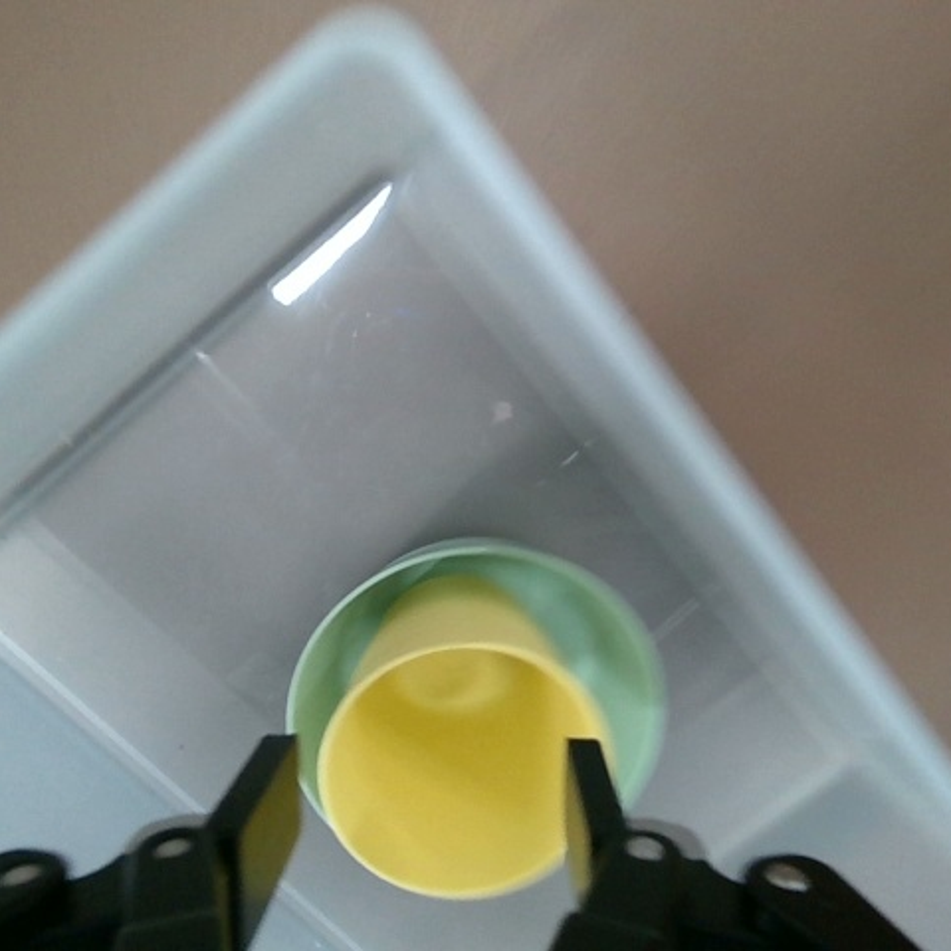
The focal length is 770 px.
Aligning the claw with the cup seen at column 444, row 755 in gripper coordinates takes 2 millimetres left and 37 millimetres down.
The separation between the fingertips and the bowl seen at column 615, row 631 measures 129 millimetres.
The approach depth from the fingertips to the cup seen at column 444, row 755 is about 90 millimetres.
